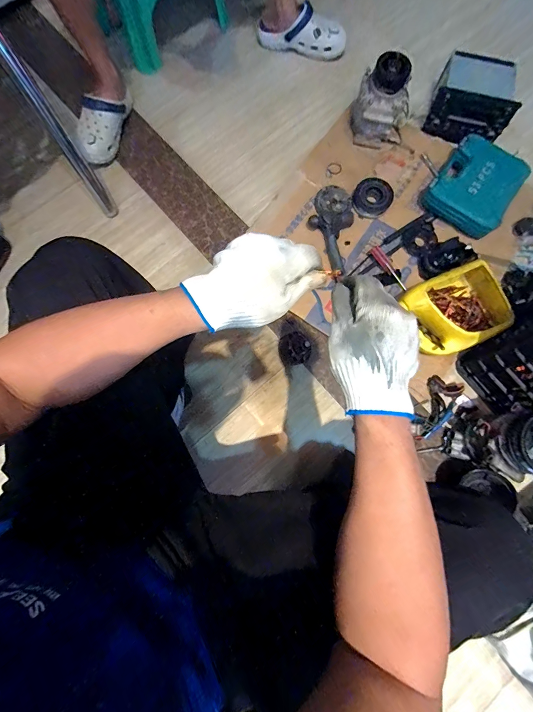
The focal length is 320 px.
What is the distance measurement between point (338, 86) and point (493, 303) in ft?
2.74

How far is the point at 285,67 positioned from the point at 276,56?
5.5 cm

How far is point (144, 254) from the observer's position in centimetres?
89.6

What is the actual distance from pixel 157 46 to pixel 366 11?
28.46 inches

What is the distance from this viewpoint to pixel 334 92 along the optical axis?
3.332 feet

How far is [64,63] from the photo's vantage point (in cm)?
99.0

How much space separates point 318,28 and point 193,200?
69.8 cm

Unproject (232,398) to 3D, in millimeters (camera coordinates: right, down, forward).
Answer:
(-84, 106, 796)

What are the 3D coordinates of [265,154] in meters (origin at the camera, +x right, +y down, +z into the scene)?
(-0.002, -0.603, 0.963)

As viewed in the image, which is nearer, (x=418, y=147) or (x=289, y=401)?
(x=289, y=401)

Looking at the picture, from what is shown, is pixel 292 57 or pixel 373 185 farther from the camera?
pixel 292 57

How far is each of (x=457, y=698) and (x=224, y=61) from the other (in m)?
1.84

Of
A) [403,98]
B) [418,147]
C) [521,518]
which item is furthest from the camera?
[418,147]

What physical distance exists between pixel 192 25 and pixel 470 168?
100.9 centimetres

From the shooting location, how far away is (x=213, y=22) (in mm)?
1088

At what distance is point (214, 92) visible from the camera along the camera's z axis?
1035 millimetres

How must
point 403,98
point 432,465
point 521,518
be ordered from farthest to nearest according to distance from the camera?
point 403,98, point 432,465, point 521,518

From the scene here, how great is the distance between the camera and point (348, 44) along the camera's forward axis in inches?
41.97

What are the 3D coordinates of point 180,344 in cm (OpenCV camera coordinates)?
(-20.6, -2.8, 77.0)

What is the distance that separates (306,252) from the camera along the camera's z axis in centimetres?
31.9

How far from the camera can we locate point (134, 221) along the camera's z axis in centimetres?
89.9

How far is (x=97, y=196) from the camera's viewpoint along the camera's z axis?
35.74 inches

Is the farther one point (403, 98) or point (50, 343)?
point (403, 98)
